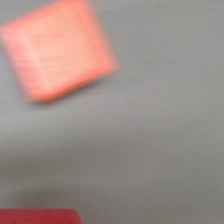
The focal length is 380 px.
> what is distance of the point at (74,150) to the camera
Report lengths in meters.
~0.285 meters
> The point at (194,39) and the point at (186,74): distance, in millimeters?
~27 millimeters
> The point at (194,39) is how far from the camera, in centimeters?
~31.1 centimeters
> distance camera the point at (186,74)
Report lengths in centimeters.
~30.9 centimeters
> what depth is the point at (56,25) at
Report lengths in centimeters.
~23.6 centimeters
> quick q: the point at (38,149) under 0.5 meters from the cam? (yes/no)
Yes
